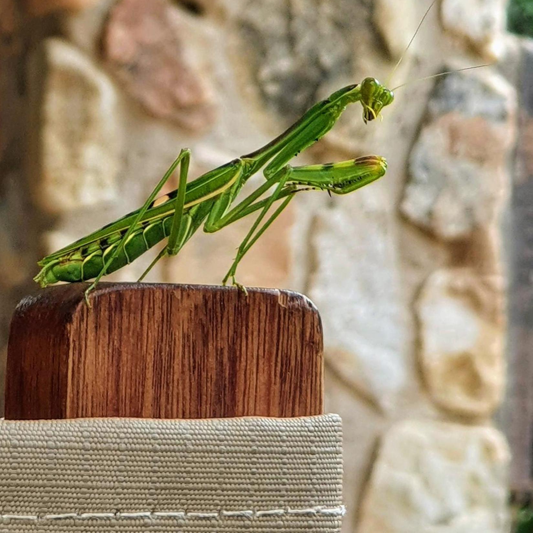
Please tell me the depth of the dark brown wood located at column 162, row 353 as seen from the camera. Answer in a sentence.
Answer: The depth is 21.1 cm.
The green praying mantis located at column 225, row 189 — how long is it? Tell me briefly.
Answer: around 8.7 cm
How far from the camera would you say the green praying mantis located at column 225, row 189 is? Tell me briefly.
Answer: About 24.4 cm from the camera.
